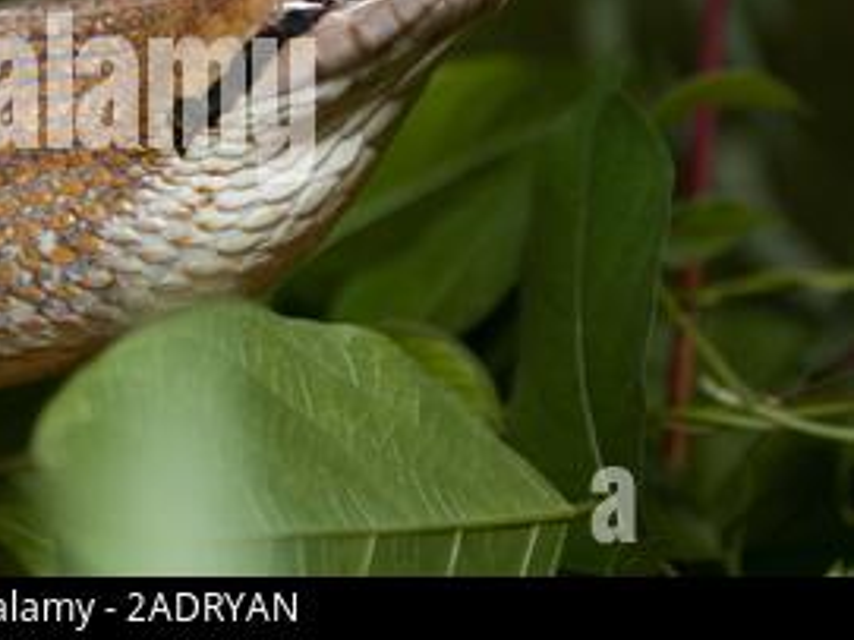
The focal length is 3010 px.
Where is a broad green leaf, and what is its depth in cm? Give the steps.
Location: (278, 461)
Edges: (39, 430), (568, 506)
Apparent span = √((568 - 39)² + (506 - 430)²) = 534 px
Physical span ≈ 5.0 cm
Depth = focal length × physical span / apparent span = 3010 × 5.0 / 534 = 28.2 cm
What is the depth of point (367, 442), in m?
0.292
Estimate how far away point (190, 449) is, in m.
0.273
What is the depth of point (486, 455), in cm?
29.9
